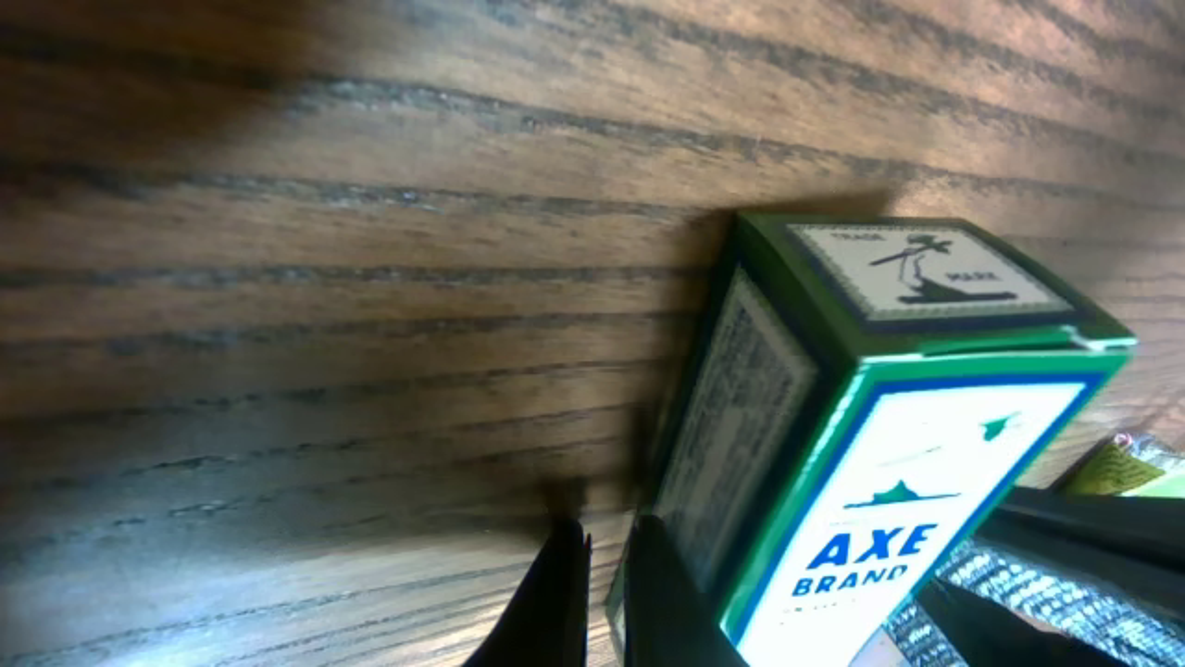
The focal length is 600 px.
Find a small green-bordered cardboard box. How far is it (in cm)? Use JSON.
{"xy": [902, 354], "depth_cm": 5.0}
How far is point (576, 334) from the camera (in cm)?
6.7
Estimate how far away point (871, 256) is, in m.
0.064
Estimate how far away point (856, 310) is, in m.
0.055
